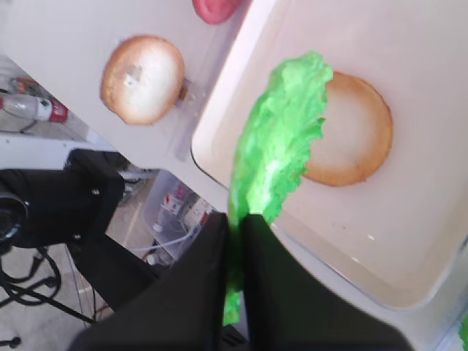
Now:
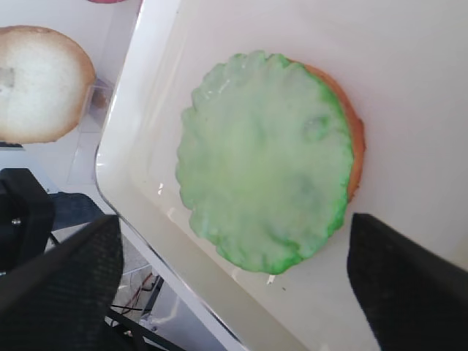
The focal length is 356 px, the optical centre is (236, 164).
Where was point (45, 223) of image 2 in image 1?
[117, 194]
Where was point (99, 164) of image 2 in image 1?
[194, 141]
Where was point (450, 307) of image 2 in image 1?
on the gripper
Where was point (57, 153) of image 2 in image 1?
[137, 136]
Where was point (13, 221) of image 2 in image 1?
[93, 192]
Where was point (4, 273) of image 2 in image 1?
[78, 235]
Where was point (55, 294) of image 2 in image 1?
on the gripper
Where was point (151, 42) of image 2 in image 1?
[241, 54]
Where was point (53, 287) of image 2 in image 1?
on the gripper
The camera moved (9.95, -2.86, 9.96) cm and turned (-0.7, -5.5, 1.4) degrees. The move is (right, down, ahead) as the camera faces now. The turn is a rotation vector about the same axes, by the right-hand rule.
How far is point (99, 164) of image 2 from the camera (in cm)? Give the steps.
Same point in image 1: (194, 141)
Lens distortion: small
Without the rotation = (194, 141) rotated by (0.7, 5.5, -1.4) degrees = (228, 137)
Parallax in x = 228 − 99 = 129 px
Pixels from centre = 228 − 236 = -8 px
Depth = (focal length × move right − pixels from centre × move ahead) ÷ parallax = (356 × 9.95 − (-8) × 9.96) ÷ 129 = (3542.2 − (-79.68)) ÷ 129 = 3621.88 ÷ 129 = 28.1 cm
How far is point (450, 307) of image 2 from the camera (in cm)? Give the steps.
Same point in image 1: it moves with the camera, so can't triangulate
Depth by eye ≈ 6.9 cm
